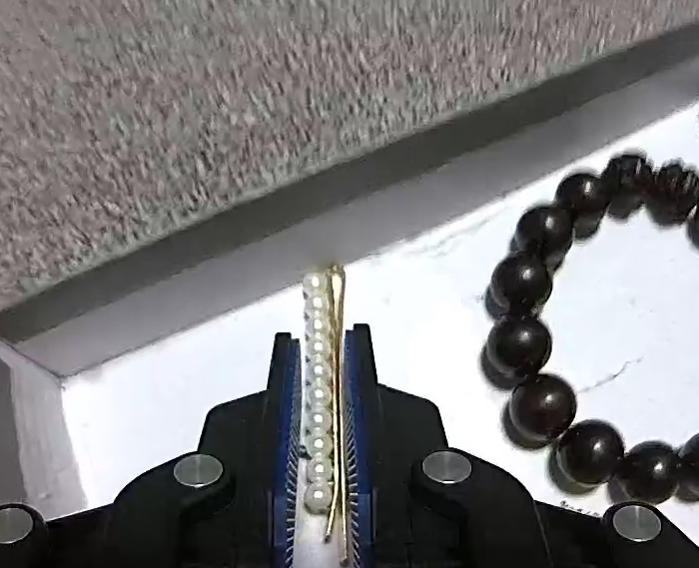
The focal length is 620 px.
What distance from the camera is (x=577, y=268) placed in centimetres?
14.6

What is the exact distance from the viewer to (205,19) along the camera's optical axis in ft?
0.634

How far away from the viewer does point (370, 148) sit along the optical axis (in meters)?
0.125

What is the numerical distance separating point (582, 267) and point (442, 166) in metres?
0.045

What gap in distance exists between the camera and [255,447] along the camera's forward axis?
9.0 centimetres

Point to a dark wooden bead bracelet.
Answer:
(629, 330)

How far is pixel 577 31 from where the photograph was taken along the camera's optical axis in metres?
0.184

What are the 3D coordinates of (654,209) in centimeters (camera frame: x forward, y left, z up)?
(15.0, -8.2, 1.8)

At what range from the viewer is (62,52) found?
0.189m

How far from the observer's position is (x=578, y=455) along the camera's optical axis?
0.120 metres

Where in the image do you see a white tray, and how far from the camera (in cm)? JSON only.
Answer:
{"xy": [25, 398], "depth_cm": 12.2}

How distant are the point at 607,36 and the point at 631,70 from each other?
0.054 metres

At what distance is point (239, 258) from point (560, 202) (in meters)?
0.079

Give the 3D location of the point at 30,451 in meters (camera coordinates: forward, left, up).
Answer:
(0.116, 0.067, -0.038)

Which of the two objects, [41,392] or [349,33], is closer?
[41,392]

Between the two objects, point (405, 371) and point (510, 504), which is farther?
point (405, 371)

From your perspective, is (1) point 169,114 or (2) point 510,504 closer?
(2) point 510,504

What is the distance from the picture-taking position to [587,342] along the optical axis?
0.138 m

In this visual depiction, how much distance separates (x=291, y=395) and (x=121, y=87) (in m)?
0.129
